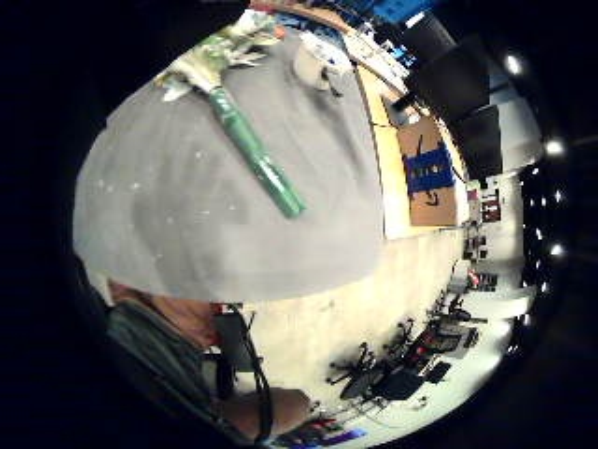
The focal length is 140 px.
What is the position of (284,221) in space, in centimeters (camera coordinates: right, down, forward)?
(-2.7, 2.7, 22.7)

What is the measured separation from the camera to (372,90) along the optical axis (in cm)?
47.0

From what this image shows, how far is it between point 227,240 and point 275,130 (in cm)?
20.0

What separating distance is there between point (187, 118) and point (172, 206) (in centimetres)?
14.9

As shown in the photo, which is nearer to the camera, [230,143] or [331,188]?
[230,143]

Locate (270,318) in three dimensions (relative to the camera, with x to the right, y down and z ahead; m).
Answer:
(-0.215, 0.775, 0.802)

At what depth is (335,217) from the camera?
0.876 ft

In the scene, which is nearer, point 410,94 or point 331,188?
point 331,188

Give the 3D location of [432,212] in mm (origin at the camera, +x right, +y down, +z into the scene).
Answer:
(415, 24, 356)

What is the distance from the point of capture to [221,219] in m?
0.189

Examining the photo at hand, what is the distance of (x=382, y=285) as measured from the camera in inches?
47.28

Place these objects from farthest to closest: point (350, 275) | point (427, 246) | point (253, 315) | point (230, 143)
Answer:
point (427, 246), point (253, 315), point (350, 275), point (230, 143)

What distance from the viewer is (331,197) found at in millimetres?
269

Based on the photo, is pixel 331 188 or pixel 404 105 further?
pixel 404 105

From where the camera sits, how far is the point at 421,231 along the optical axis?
1.476ft

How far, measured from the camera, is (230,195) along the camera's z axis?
0.650ft

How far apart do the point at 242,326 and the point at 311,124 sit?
58.6 centimetres

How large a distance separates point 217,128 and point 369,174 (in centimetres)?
32.5

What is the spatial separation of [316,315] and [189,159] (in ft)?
3.987

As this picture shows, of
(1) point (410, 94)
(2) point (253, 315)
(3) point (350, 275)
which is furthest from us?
(2) point (253, 315)

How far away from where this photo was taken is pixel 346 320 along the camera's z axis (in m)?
1.023

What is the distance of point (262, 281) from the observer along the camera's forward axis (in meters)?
0.201

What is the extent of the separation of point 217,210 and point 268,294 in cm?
15.0
